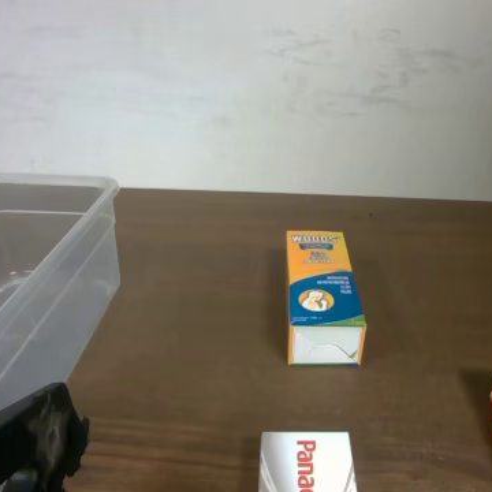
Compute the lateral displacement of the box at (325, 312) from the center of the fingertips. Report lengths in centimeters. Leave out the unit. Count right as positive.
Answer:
+2.8
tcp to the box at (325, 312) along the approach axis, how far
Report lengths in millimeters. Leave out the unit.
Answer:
211
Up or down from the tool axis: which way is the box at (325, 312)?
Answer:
down
